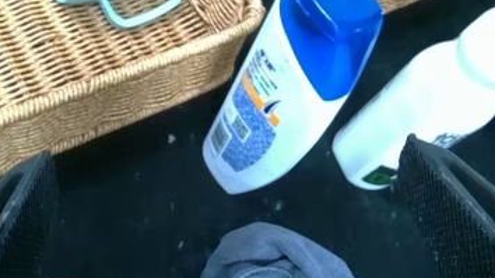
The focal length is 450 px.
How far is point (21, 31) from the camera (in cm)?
33.0
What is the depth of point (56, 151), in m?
0.303
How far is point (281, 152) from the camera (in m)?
0.251
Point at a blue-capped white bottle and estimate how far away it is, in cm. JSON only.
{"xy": [309, 50], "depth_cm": 19.5}
